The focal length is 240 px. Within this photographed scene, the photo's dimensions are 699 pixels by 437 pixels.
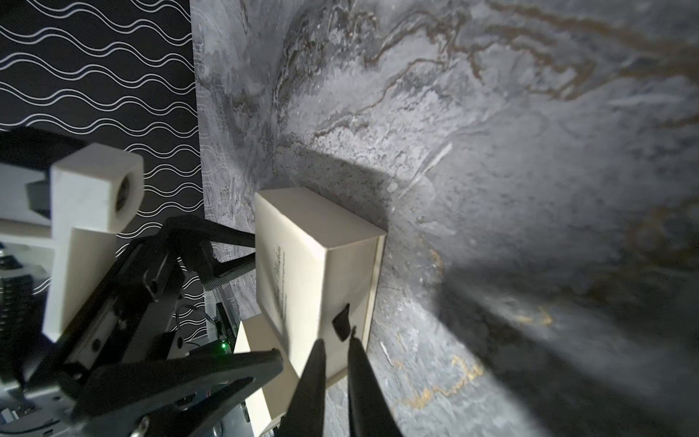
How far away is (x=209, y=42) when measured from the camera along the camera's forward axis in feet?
1.10

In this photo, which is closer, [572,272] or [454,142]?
[572,272]

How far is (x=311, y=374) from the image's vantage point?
7.4 centimetres

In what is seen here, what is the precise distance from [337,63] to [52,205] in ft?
0.45

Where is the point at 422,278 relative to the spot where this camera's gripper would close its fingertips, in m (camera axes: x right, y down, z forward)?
(0.034, -0.025, 0.008)

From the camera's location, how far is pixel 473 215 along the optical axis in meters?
0.08

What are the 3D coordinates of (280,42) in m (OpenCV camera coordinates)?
(-0.041, -0.114, 0.174)

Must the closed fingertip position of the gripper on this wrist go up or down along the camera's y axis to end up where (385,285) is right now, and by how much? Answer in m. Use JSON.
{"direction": "up", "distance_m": 0.018}

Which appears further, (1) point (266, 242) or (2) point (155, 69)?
(2) point (155, 69)

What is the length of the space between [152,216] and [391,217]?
62.6cm

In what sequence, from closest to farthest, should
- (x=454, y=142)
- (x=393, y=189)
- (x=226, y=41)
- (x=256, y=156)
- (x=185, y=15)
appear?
(x=454, y=142)
(x=393, y=189)
(x=256, y=156)
(x=226, y=41)
(x=185, y=15)

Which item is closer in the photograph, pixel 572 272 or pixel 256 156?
pixel 572 272

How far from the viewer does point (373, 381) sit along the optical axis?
0.234 ft

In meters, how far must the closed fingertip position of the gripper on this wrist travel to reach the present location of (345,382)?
0.08

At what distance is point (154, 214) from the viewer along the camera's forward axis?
1.812 ft

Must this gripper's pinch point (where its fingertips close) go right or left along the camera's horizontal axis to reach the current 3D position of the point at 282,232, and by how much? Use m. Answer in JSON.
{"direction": "left", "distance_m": 0.029}

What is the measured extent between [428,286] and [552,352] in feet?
0.13

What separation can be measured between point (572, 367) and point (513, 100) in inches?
2.80

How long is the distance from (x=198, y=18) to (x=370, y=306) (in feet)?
1.51

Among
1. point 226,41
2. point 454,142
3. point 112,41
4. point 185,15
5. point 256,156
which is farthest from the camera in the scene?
point 185,15

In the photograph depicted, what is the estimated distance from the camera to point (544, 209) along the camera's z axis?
0.07 meters

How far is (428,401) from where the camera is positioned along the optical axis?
108 mm

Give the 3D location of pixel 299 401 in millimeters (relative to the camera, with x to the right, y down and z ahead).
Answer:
(-11, 47, 65)

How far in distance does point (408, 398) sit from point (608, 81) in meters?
0.13

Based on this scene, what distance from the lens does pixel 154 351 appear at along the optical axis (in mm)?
152

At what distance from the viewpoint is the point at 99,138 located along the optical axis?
0.46 m

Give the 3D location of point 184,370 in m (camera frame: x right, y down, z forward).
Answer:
(-0.070, 0.066, 0.111)
